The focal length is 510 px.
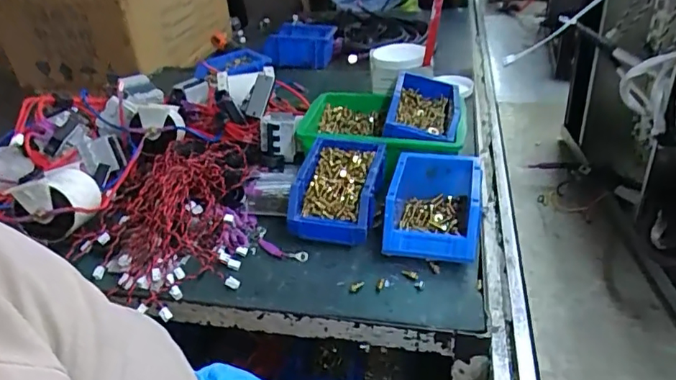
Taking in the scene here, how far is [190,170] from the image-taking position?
67.5 centimetres

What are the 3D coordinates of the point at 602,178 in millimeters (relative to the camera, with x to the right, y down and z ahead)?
(384, -16, 740)

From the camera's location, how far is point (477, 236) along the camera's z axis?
1.964ft

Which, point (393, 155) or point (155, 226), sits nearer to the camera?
point (155, 226)

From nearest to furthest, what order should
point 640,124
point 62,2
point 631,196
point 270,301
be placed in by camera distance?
point 270,301 < point 631,196 < point 640,124 < point 62,2

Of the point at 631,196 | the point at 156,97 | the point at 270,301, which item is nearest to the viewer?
the point at 270,301

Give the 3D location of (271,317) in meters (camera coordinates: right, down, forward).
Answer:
(-0.073, 0.141, 0.563)

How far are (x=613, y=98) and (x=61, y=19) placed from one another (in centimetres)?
120.3

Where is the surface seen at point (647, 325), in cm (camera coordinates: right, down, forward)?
(33.2, 14.6, 54.8)

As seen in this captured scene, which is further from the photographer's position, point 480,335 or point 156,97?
point 156,97

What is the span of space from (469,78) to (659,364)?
0.753 m

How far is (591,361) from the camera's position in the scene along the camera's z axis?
51.0cm

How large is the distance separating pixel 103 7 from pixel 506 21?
116.5 cm

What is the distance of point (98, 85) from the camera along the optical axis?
126.6cm

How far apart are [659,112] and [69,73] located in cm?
127.6

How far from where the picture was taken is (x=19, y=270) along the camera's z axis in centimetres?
20.9

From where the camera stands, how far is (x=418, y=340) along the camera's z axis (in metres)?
0.536

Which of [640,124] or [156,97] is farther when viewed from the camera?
[156,97]

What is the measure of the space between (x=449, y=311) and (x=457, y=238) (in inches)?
3.48

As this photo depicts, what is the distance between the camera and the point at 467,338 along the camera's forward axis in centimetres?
52.1

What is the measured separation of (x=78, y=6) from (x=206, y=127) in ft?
1.835

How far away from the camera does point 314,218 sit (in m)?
0.638

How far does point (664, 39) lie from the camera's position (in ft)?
2.055
